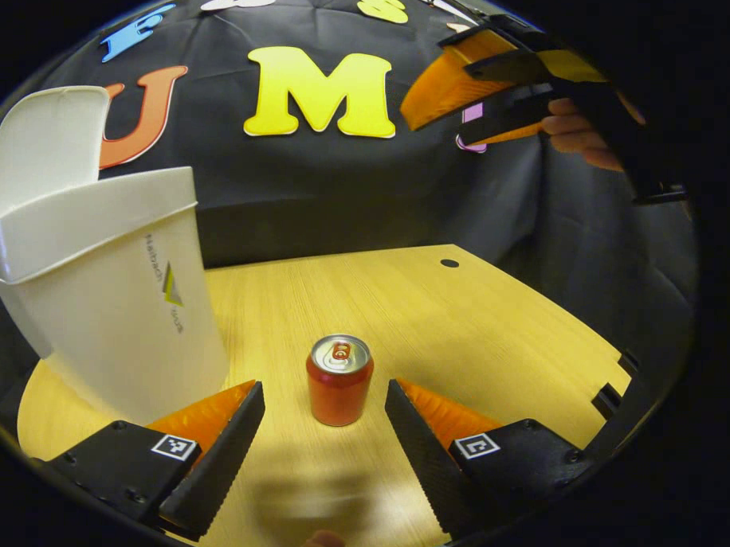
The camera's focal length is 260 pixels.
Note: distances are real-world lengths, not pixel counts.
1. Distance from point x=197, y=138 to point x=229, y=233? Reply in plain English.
About 260 mm, straight-line.
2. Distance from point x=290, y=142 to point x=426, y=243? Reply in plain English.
About 500 mm, straight-line.
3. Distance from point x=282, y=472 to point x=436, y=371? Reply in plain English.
About 238 mm, straight-line.
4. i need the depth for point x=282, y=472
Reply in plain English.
163 mm or so.
